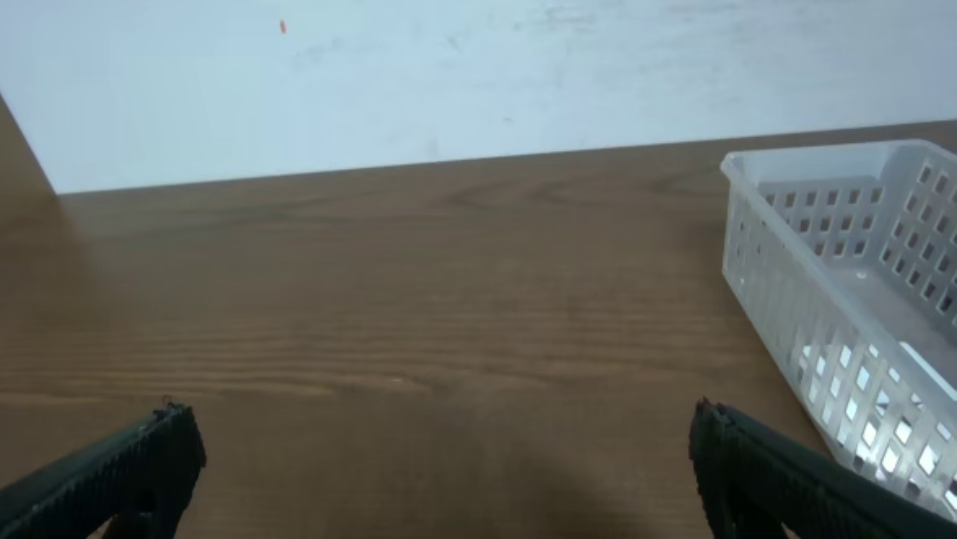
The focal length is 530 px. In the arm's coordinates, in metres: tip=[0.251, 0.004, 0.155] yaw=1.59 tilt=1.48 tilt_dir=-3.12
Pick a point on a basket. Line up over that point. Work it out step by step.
Basket: pixel (832, 310)
Where the gripper would land: below the picture
Offset right in the picture: about 0.172 m
Offset up in the picture: about 0.126 m
Picture right, in the arm's axes = (cos(yaw), sin(yaw)) = (cos(1.59), sin(1.59)) = (-0.019, 1.000)
Picture up, in the arm's axes = (-sin(yaw), cos(yaw)) = (-1.000, -0.019)
Move = offset right * picture right + offset up * picture up = 0.172 * (-0.019, 1.000) + 0.126 * (-1.000, -0.019) = (-0.129, 0.170) m
New position = tip + move = (0.251, 0.004) + (-0.129, 0.170) = (0.122, 0.174) m
Distance to move = sqrt((-0.129)^2 + 0.170^2) = 0.213 m
Lined up before moving (within 0.02 m)? 0.213 >= 0.02, so no
